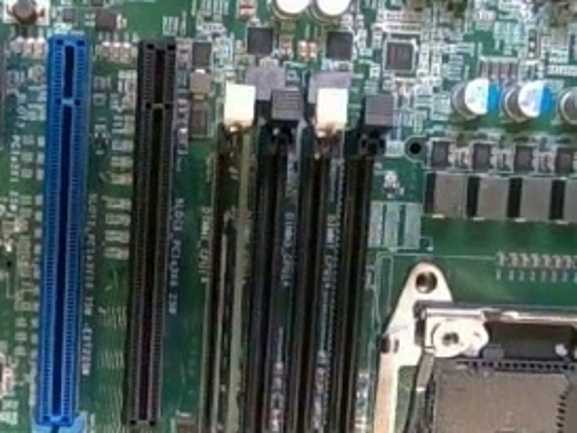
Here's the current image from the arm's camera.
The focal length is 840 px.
**Question:** The ram located at (233,383) — depth in centimeters?
**Answer:** 19.9 cm

**Question:** How far back from the lens is pixel (140,210) in centimeters?
**Answer:** 19.3 cm

**Question:** Give the depth of pixel (149,115) relative to the camera. Use centimeters.
**Answer:** 19.0 cm

**Question:** Say the depth of pixel (381,134). Use centimeters.
**Answer:** 19.1 cm

